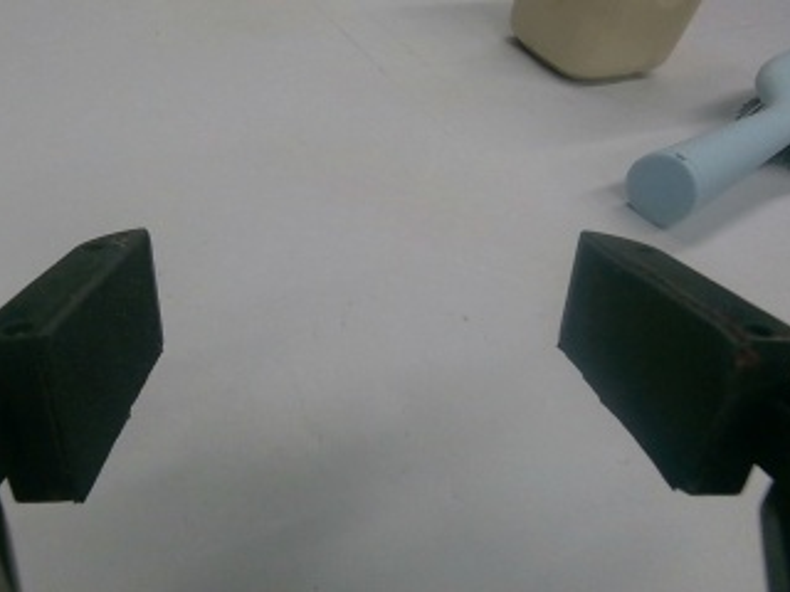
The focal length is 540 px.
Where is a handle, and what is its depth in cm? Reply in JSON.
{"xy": [682, 176], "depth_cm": 20.7}
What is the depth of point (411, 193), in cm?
22.2
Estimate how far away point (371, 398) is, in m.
0.154
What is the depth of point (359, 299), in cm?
17.9
